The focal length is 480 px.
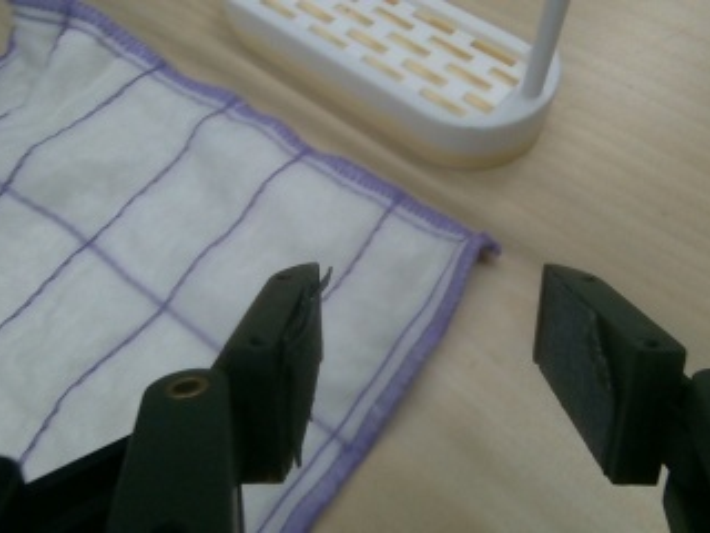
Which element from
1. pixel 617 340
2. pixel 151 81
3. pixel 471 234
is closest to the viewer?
pixel 617 340

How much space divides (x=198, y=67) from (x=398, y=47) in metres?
0.09

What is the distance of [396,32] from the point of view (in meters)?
0.21

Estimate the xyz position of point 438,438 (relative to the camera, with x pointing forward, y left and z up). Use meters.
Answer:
(0.150, -0.026, -0.054)

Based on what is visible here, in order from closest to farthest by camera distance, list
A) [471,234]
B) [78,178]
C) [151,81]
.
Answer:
[471,234]
[78,178]
[151,81]

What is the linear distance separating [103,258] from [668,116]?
0.775ft

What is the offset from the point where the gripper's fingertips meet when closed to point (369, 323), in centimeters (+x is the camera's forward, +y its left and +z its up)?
(5.7, 1.1, -1.3)

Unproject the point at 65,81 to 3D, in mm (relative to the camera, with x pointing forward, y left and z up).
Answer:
(233, 135, 87)

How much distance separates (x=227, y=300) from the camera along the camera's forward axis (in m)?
0.18

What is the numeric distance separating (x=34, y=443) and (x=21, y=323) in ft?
0.15

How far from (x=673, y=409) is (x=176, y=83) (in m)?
0.23

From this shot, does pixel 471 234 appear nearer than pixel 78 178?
Yes

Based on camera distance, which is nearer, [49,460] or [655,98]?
[49,460]

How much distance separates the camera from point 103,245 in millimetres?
192

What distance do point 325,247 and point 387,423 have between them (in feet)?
0.22

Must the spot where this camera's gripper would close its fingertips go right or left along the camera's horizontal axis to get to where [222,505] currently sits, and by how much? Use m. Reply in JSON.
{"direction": "left", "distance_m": 0.029}

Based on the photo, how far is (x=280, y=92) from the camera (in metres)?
0.22

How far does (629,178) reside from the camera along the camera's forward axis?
184 millimetres

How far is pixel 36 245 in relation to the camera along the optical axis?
7.69 inches

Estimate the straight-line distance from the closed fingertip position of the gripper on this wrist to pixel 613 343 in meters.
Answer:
0.05

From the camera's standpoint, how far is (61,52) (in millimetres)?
242

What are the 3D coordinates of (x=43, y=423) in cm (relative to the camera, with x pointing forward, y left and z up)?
(16.5, 10.3, -5.2)

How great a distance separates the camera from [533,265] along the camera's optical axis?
0.564ft

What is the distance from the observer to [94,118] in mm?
221

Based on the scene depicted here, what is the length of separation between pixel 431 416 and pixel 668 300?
9.3cm

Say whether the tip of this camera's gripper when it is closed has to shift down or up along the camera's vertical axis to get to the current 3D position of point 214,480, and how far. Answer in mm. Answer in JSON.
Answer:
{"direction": "down", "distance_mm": 16}

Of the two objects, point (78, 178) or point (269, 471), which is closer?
point (269, 471)
